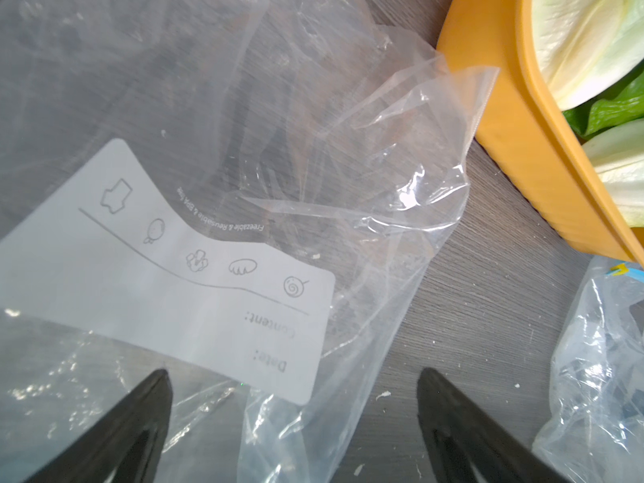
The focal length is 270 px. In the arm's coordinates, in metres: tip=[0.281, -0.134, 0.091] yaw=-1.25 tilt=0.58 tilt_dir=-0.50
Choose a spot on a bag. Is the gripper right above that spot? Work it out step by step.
Bag: at (146, 250)
Spot straight below the gripper: (235, 310)
Gap right in the picture ~ -0.045 m
Gap up in the picture ~ 0.038 m
Picture right, in the arm's axes = (cos(yaw), sin(yaw)) = (cos(-1.25), sin(-1.25)) = (0.315, -0.949)
Picture up, in the arm's axes = (-sin(yaw), cos(yaw)) = (0.949, 0.315)
Move = gap right * picture right + gap up * picture up = -0.045 * (0.315, -0.949) + 0.038 * (0.949, 0.315) = (0.022, 0.055) m
Goal = tip + move = (0.281, -0.134) + (0.022, 0.055) = (0.303, -0.079) m
Length of the move = sqrt(0.022**2 + 0.055**2) = 0.059 m
Lined up (within 0.02 m)? 0.059 >= 0.02, so no
